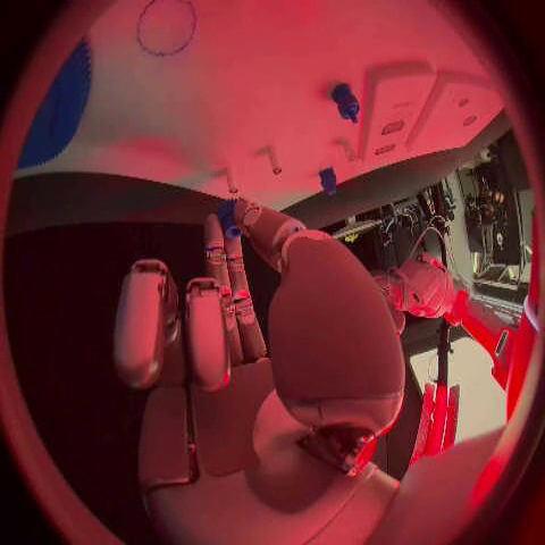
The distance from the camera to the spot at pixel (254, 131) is 9.3cm.
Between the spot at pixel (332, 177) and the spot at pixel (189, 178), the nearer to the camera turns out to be the spot at pixel (189, 178).
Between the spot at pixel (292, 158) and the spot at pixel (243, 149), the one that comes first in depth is the spot at pixel (243, 149).
